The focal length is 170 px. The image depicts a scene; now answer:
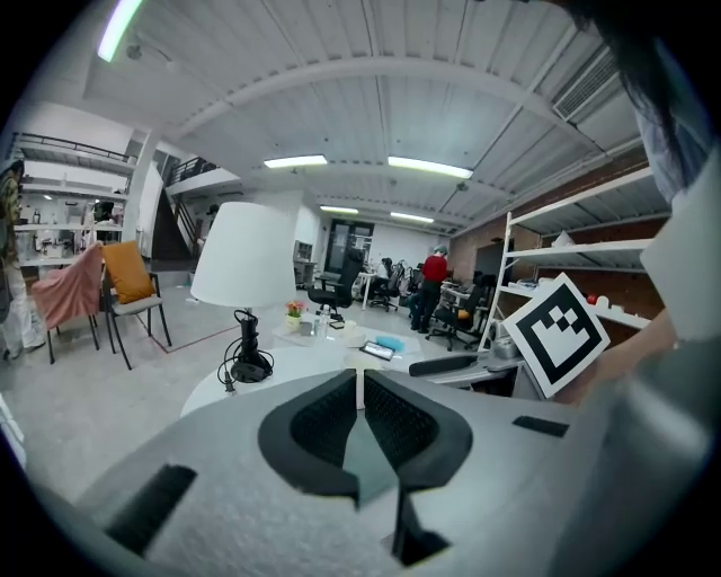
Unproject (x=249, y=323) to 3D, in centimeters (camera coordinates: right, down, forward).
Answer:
(-23.9, 7.9, 32.4)

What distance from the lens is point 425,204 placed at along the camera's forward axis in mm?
4246

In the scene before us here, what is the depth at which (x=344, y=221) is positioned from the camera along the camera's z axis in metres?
4.91

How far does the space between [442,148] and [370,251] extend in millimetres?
3311

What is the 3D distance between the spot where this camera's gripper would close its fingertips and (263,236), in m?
0.26

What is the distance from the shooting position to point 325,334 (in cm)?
103.0

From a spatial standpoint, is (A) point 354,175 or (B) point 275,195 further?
(B) point 275,195

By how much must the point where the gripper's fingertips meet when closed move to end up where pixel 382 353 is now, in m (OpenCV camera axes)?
(0.123, 0.351, 0.889)

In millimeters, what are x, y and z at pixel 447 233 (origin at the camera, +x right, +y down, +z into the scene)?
(2695, -1664, 4844)

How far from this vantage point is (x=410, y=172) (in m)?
2.83

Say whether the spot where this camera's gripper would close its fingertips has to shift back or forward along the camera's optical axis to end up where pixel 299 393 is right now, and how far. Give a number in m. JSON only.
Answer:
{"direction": "back", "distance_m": 0.037}

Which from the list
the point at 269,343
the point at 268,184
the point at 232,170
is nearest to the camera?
the point at 269,343

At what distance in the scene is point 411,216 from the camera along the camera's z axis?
435.4cm

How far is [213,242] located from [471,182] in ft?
12.54

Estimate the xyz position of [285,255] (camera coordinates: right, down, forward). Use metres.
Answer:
(-0.142, -0.061, 0.303)

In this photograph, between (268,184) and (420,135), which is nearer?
(420,135)

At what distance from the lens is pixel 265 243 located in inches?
10.11

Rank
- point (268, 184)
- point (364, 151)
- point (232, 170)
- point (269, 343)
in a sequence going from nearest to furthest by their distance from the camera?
point (269, 343), point (364, 151), point (232, 170), point (268, 184)

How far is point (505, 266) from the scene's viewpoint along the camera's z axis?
1782 millimetres

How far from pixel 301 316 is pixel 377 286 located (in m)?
2.84

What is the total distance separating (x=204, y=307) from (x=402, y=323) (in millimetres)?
3272

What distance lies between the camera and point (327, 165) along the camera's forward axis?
2981 millimetres

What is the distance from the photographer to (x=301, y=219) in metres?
4.56

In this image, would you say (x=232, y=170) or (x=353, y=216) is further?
(x=353, y=216)

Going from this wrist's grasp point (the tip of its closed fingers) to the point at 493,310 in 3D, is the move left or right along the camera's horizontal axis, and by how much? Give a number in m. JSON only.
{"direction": "right", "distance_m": 1.681}

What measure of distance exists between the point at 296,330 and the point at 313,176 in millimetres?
3895

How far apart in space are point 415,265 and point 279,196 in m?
4.50
